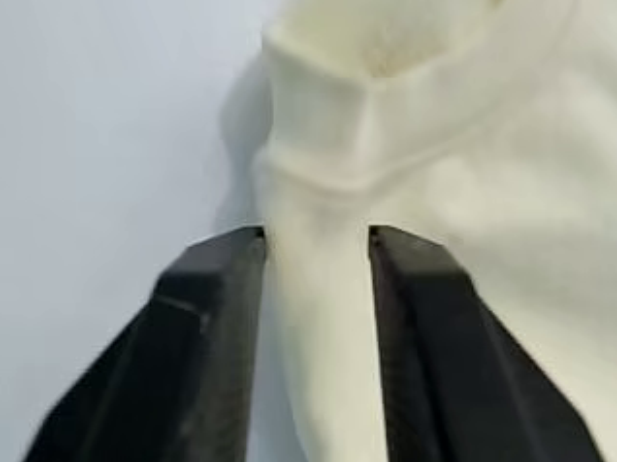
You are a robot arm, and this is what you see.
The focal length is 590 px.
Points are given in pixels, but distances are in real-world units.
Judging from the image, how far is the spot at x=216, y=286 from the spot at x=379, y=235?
Approx. 3.2 centimetres
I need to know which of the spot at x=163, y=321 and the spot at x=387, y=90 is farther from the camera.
The spot at x=387, y=90
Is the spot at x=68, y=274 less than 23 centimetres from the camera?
Yes
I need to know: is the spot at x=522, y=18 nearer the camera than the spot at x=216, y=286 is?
No
